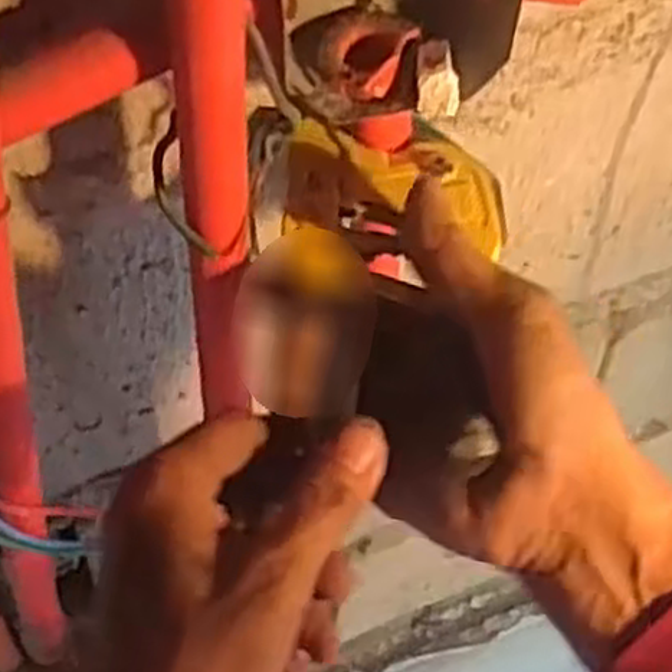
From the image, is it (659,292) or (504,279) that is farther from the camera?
(659,292)

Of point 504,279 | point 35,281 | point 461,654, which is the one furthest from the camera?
point 461,654

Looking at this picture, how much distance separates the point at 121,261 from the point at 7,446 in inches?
4.23

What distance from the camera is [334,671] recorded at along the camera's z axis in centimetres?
101.0

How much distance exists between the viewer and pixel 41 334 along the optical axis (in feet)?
1.725

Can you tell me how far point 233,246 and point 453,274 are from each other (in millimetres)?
91

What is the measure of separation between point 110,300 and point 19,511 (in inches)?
4.47

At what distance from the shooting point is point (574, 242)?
0.667m

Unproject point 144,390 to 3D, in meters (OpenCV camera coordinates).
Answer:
(-0.108, 0.032, 0.594)

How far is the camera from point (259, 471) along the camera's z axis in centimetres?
38.3

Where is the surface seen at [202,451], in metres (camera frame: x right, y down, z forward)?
(-0.046, 0.040, 0.363)

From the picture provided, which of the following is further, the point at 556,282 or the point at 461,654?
the point at 461,654

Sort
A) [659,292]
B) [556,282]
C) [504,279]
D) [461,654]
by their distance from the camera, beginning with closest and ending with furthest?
[504,279] → [556,282] → [659,292] → [461,654]

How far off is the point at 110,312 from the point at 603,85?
10.97 inches

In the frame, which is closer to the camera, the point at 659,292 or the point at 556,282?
the point at 556,282

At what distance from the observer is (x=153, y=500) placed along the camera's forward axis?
0.338m

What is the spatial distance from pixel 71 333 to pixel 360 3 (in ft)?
0.693

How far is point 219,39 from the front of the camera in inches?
14.36

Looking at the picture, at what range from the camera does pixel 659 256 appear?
2.389ft

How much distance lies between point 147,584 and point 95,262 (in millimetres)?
221

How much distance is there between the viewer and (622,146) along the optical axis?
617mm

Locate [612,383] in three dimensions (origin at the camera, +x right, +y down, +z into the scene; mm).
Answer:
(232, 42, 902)

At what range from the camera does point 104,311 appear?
0.534m
